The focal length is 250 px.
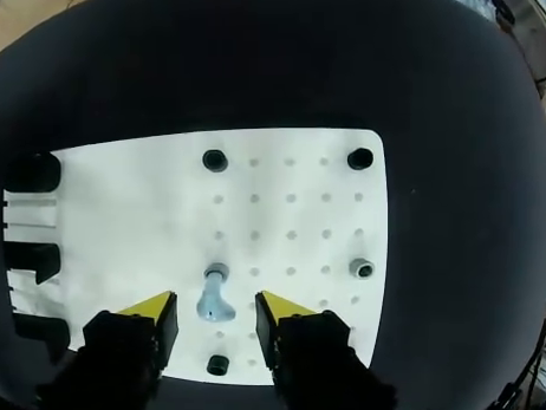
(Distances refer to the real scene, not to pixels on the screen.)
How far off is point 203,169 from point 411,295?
6.16 inches

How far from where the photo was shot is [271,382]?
0.431 feet

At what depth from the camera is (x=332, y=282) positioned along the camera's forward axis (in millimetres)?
135

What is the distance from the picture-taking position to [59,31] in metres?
0.136

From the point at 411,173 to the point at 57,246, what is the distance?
244mm

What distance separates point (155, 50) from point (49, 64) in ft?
0.412

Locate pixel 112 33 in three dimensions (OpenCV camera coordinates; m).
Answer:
(-0.125, -0.146, 0.139)

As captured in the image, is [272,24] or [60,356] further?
[272,24]

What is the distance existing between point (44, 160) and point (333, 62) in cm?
20.0

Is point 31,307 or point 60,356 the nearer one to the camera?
point 60,356

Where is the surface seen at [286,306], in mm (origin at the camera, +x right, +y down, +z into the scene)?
(7, 41, 95)

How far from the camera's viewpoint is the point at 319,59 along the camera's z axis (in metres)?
0.145

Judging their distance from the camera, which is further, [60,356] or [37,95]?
[37,95]

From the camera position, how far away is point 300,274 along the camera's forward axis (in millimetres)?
134

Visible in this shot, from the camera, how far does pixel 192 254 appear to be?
0.131 meters

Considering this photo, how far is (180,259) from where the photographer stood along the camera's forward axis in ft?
0.429

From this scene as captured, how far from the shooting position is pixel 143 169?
13.1cm

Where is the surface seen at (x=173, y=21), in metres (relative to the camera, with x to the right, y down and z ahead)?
(-0.068, -0.142, 0.142)

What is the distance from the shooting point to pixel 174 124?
138mm

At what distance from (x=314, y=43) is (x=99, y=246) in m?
0.197

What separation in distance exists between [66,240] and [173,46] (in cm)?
15.7
